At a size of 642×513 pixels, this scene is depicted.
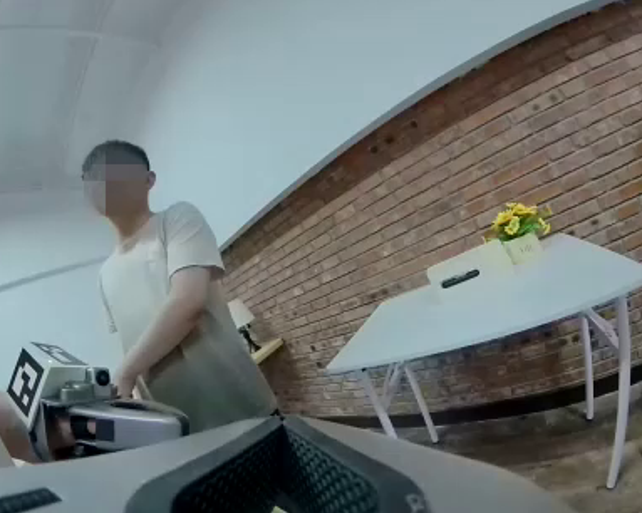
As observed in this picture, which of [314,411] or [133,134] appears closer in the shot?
[314,411]

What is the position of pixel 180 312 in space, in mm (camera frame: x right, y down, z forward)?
(-302, 115, 483)

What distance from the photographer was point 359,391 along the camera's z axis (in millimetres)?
1325

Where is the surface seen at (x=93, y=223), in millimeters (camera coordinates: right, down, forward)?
(-2279, -430, 2003)

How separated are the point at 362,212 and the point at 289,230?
42.8 cm

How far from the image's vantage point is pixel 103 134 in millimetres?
1881

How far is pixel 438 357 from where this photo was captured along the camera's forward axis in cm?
110.7

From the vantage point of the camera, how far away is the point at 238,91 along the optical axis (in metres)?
1.238

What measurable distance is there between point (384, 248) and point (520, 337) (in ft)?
2.324

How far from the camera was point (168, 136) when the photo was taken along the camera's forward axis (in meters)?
1.563

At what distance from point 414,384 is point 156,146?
226.5cm

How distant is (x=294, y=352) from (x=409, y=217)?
3.430 ft

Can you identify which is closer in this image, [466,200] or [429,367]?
[466,200]

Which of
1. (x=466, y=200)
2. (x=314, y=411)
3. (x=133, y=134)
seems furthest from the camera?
(x=133, y=134)

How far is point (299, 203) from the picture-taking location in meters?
1.334

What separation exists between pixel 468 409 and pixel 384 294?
73.3cm

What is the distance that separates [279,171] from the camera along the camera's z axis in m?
1.208

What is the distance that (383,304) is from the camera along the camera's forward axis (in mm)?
1134

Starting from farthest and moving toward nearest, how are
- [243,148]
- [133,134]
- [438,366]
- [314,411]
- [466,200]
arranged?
1. [133,134]
2. [314,411]
3. [243,148]
4. [438,366]
5. [466,200]

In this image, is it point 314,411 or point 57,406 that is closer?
point 57,406

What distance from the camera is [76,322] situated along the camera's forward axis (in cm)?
160.4

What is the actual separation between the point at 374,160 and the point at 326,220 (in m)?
0.362

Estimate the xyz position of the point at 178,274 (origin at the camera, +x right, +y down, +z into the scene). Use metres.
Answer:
(-0.315, 0.032, 0.509)
